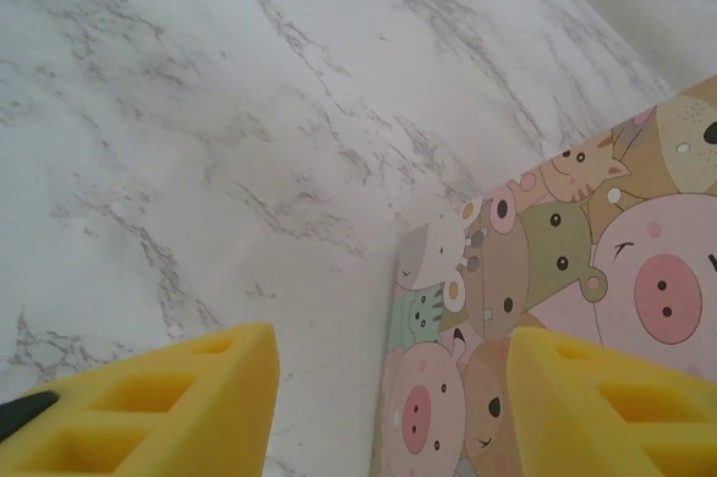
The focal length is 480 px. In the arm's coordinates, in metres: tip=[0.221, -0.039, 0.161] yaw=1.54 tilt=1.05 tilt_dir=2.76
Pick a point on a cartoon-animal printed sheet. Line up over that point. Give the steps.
Cartoon-animal printed sheet: at (638, 245)
Spot straight below the gripper: (220, 390)
Error right in the picture ≈ 0.086 m
Error up in the picture ≈ 0.039 m
Picture right, in the arm's axes = (cos(yaw), sin(yaw)) = (cos(1.54), sin(1.54)) = (0.031, 1.000)
Picture up, in the arm's axes = (-sin(yaw), cos(yaw)) = (-1.000, 0.031)
Move = error right × picture right + error up × picture up = 0.086 × (0.031, 1.000) + 0.039 × (-1.000, 0.031) = (-0.036, 0.087) m
Goal = tip + move = (0.221, -0.039) + (-0.036, 0.087) = (0.185, 0.048) m
Distance to move = √((-0.036)² + 0.087²) = 0.094 m
Lined up to begin with (within 0.02 m)? 0.094 ≥ 0.02, so no
